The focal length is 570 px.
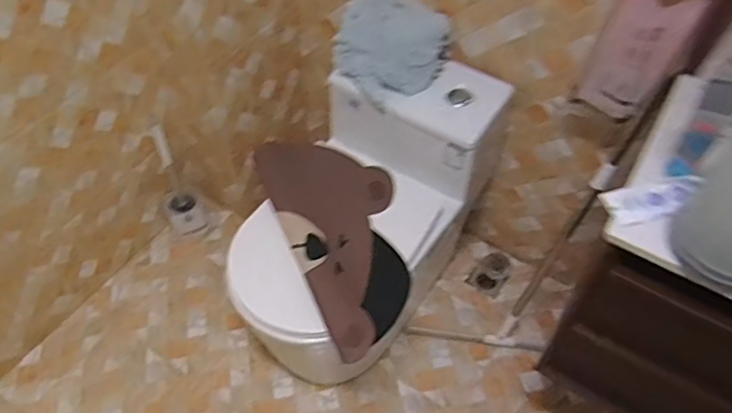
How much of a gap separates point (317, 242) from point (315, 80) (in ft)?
2.039

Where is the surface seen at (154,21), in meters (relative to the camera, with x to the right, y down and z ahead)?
(-0.511, -0.446, 1.385)

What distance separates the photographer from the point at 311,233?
121.4cm

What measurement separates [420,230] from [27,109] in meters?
0.878

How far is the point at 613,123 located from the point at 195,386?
3.778 ft

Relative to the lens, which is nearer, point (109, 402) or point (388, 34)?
point (388, 34)

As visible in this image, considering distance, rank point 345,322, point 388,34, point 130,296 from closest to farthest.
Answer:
point 345,322
point 388,34
point 130,296

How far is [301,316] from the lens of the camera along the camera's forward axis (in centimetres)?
118.2

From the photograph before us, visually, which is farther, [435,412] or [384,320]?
[435,412]

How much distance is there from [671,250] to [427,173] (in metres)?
0.627

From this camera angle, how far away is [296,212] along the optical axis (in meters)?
1.277

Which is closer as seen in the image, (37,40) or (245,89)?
(37,40)

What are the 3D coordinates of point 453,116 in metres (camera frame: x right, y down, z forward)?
(0.194, -0.200, 1.274)

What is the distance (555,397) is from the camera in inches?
56.05

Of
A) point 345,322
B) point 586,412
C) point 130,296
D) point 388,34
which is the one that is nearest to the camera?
point 345,322

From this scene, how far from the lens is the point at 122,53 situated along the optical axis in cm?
136.4

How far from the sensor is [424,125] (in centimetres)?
125.5

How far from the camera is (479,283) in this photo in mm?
1659

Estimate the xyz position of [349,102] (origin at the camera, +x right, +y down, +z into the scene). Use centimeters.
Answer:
(-3.7, -24.1, 133.1)

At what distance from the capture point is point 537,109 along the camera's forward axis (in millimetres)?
1311

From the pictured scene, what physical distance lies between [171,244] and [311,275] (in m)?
0.716

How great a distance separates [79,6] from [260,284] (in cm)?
69.9

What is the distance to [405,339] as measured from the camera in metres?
1.545
